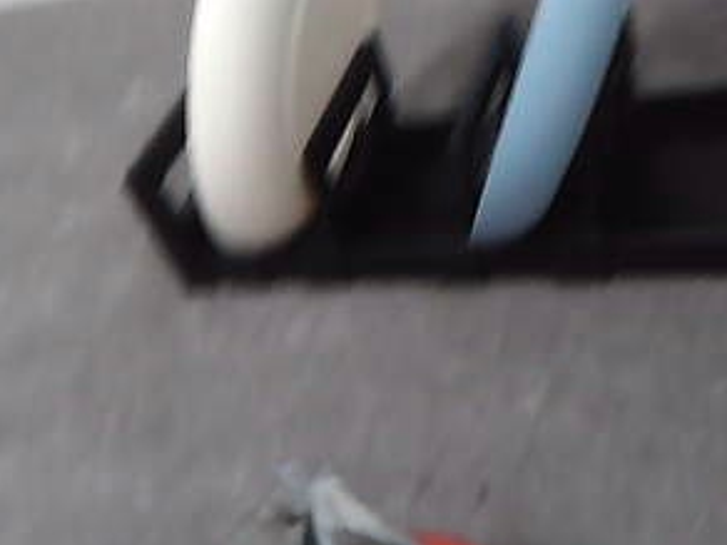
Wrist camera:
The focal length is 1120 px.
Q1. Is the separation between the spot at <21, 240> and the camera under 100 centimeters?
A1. Yep.

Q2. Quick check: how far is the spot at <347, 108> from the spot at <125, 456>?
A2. 19.5 centimeters.

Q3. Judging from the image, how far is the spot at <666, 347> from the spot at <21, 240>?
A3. 40.6 centimeters.

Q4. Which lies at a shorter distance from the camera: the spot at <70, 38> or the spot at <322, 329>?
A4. The spot at <322, 329>.

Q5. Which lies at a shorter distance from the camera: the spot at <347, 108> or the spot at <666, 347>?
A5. The spot at <666, 347>.

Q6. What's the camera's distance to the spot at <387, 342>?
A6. 50.9 centimeters.

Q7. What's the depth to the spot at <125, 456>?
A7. 51.0 centimeters.

